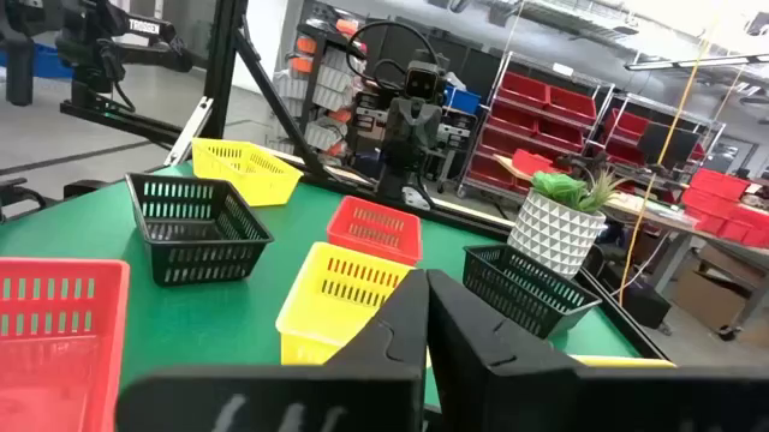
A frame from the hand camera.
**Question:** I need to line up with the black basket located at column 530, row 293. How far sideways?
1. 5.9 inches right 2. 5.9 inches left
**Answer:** 1

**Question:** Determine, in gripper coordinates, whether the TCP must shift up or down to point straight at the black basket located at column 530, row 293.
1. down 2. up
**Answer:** 1

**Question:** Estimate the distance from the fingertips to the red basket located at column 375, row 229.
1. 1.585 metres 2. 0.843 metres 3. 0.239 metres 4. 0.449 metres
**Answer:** 4

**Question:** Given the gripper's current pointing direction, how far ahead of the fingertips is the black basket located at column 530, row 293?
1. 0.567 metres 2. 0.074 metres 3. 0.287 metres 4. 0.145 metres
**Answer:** 3

